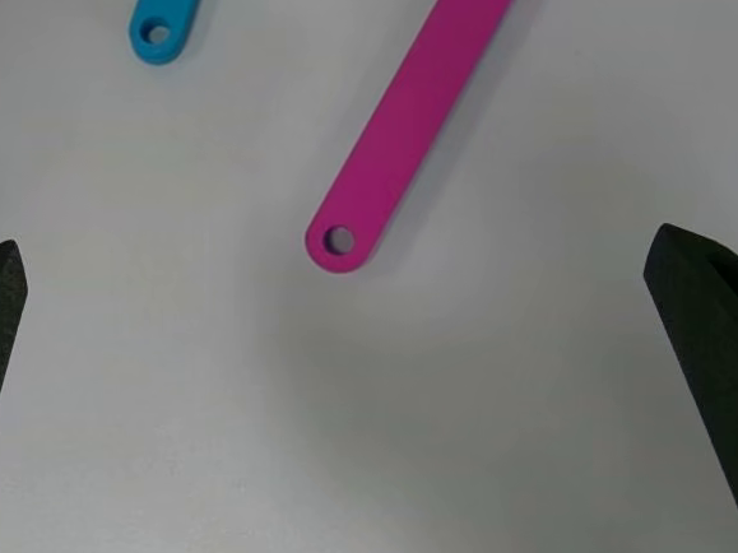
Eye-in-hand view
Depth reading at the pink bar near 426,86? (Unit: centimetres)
25.5
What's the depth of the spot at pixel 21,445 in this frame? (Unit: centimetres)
24.3
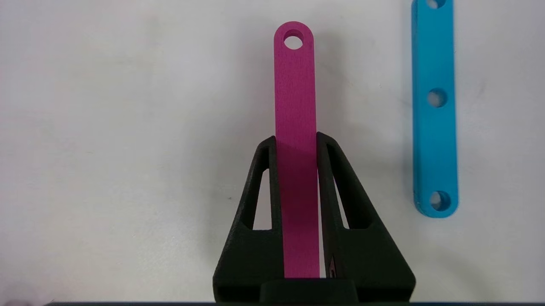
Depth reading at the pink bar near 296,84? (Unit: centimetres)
12.3
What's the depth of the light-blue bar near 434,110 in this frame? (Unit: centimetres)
13.7
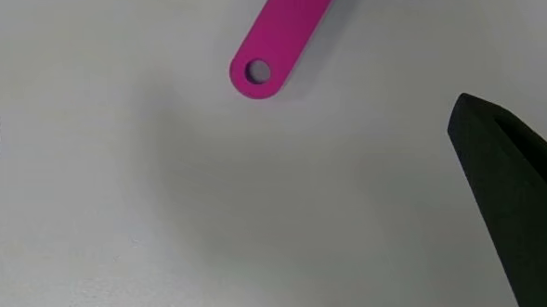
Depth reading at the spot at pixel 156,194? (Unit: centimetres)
21.9
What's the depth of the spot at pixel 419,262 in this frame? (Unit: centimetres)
22.2
